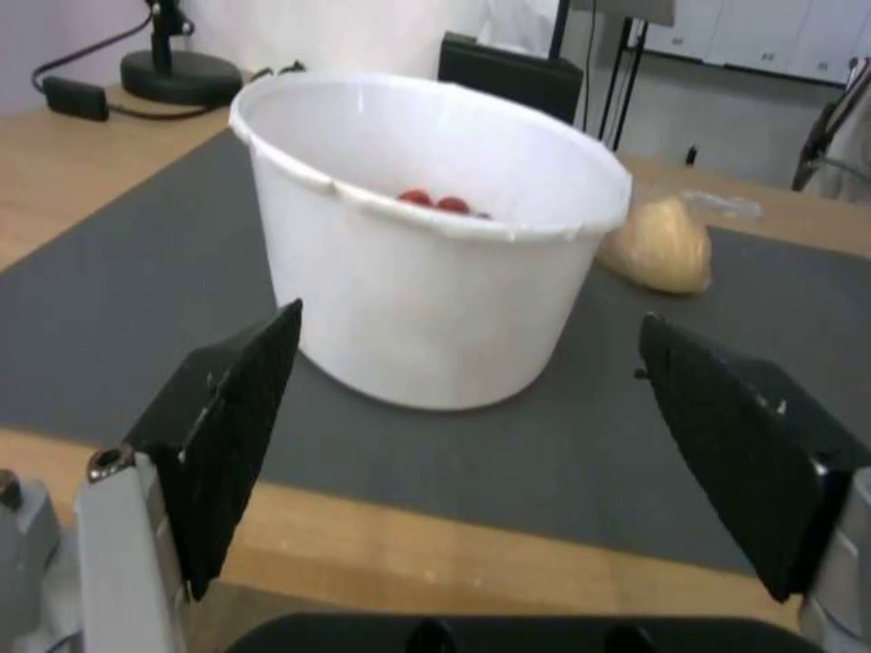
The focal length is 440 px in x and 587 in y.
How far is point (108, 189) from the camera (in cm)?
36.5
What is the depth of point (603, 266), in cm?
40.3
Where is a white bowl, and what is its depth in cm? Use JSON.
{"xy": [436, 309], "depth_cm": 19.9}
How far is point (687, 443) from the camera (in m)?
0.108
